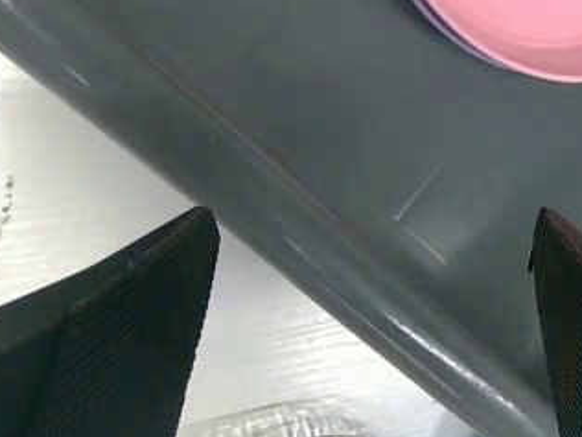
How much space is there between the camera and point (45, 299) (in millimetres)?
103

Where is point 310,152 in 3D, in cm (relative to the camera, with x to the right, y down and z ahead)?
(0.9, -3.0, 32.5)

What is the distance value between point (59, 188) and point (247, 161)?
0.486 feet

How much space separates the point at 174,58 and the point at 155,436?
20.6 centimetres

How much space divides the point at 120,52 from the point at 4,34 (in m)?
0.023

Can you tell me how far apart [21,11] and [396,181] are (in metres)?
0.216

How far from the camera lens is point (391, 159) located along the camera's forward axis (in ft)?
1.112

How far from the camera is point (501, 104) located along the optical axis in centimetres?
35.0

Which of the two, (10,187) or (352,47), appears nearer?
(10,187)

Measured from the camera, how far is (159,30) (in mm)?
296

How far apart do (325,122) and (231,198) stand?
0.155 meters

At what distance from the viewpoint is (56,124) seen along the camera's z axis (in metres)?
0.296

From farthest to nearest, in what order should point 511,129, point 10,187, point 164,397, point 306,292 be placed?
point 511,129 > point 10,187 > point 306,292 > point 164,397

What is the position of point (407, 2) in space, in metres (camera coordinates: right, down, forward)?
(0.054, -0.100, 0.325)

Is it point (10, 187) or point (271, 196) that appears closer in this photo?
point (271, 196)

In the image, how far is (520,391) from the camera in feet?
0.711

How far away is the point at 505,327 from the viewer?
1.231 ft

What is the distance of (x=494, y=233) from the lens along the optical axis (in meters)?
0.364

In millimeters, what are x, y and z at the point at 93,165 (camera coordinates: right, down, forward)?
(-78, -22, 304)

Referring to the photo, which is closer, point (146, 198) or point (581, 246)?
point (581, 246)

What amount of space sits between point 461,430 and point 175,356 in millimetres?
295

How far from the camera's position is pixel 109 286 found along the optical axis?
0.104 m

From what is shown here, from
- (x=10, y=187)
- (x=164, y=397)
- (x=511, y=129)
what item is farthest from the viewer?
(x=511, y=129)
